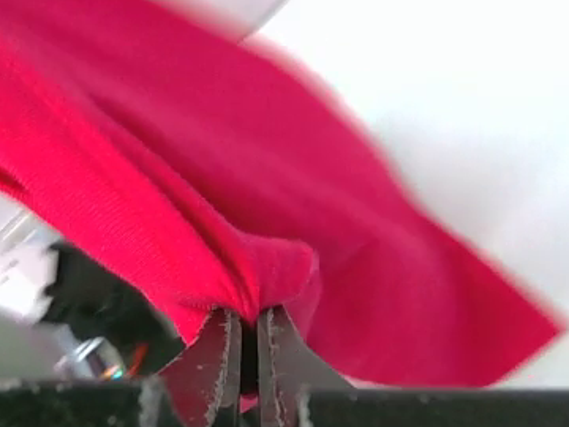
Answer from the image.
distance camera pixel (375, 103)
About 67.0 centimeters.
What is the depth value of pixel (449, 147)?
Pixel (449, 147) sits about 61.6 centimeters away.
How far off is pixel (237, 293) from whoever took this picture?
I'd estimate 15.0 centimeters.
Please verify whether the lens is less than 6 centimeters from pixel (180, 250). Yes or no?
no
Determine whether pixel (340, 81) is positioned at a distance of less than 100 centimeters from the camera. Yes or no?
yes
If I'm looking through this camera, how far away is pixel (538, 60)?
61.2 centimeters or so.
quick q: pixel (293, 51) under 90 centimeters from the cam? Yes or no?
yes
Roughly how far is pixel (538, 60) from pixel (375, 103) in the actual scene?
Estimated: 16.2 centimeters.
